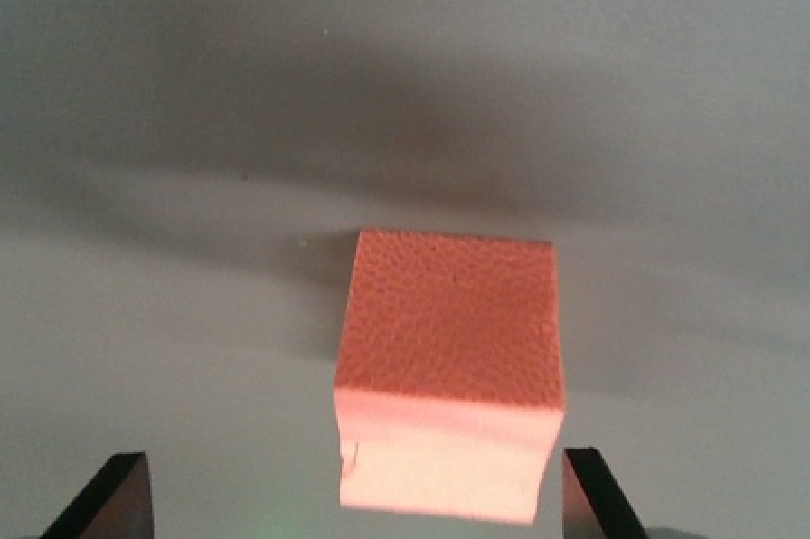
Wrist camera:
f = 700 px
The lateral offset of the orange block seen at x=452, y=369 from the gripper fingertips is 2cm to the right.
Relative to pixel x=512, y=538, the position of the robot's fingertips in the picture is higher.
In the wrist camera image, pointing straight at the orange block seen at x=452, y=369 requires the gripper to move up.
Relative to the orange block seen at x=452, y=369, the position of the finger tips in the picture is lower.
